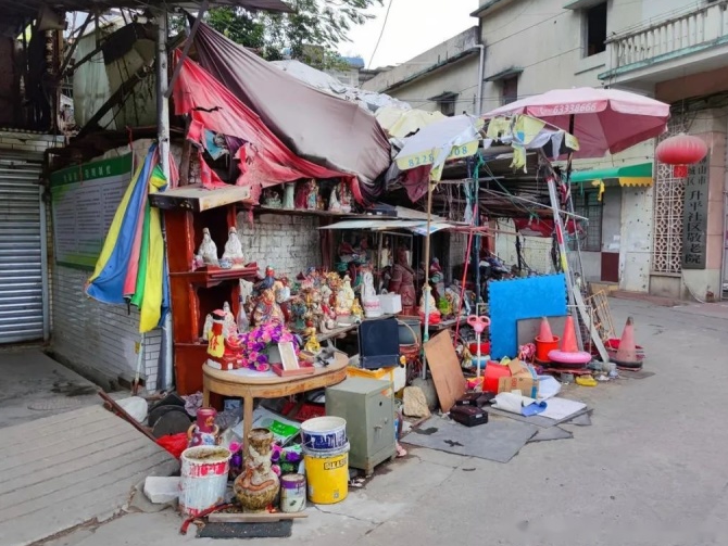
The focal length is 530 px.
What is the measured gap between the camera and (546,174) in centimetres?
884

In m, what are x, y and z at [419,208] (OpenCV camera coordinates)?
(1.09, -1.24, 10.24)

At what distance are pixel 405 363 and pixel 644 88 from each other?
13.7 meters

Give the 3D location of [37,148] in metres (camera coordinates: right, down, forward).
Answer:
(-4.86, -1.86, 7.86)

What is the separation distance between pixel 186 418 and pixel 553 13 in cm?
1949

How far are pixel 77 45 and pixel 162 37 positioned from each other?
9.53 feet

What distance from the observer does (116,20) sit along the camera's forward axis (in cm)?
738

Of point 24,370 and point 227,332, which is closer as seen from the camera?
point 227,332

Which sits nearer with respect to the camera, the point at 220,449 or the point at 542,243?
the point at 220,449

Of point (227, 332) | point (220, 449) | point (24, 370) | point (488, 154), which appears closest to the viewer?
point (220, 449)

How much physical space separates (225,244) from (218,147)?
45.6 inches

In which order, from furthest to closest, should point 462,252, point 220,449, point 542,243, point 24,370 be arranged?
point 542,243 → point 462,252 → point 24,370 → point 220,449

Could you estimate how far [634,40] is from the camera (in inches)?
602

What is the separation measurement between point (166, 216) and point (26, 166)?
3.61 meters

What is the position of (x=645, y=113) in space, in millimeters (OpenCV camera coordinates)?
(4489, -2542, 8392)

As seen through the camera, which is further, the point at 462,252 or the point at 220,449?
the point at 462,252

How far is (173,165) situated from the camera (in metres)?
5.92

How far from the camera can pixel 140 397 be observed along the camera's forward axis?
5.73m

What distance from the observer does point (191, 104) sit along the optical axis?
5.91 m

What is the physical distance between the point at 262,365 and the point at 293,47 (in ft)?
33.9

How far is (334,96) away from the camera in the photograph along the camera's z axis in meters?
8.61

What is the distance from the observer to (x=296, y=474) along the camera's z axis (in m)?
4.11

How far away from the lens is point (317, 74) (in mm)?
10447
